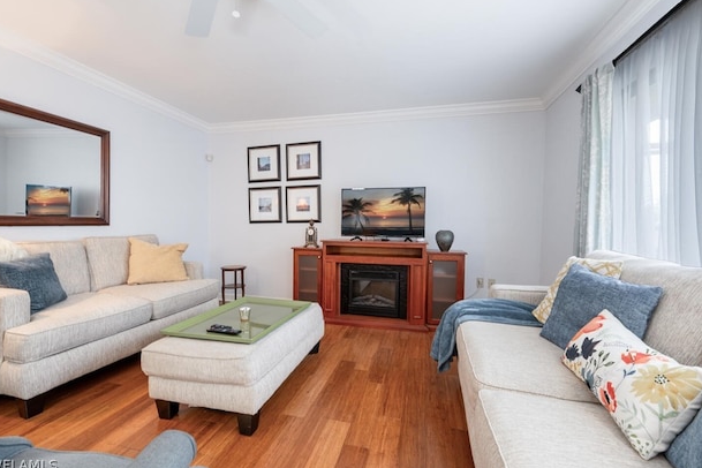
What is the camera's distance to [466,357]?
5.11 ft

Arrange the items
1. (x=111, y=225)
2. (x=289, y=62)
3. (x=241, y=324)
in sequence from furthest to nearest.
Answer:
1. (x=111, y=225)
2. (x=289, y=62)
3. (x=241, y=324)

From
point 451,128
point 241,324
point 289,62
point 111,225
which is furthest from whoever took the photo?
point 451,128

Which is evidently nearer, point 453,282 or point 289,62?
point 289,62

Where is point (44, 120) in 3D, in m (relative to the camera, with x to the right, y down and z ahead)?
(-2.52, -0.94, 2.45)

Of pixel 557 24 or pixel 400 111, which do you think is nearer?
pixel 557 24

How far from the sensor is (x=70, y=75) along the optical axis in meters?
2.61

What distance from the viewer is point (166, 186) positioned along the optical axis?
12.0 feet

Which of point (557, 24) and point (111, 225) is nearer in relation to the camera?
point (557, 24)

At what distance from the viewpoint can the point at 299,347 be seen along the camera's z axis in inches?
80.4

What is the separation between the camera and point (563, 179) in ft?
9.80

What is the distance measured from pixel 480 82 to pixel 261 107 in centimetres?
241

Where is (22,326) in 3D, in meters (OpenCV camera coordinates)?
(-1.84, 0.52, 1.68)

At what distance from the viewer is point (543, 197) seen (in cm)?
347

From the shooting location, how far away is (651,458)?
87 cm

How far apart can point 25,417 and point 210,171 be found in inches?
131

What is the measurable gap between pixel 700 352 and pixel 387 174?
3059 millimetres

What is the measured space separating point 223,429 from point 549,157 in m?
3.78

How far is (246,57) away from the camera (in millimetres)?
2459

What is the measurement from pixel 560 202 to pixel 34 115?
15.3ft

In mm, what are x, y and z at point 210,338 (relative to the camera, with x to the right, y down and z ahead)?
(-783, 577, 1688)

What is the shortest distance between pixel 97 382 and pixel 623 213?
12.4 ft

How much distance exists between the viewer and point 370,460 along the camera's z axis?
144 cm
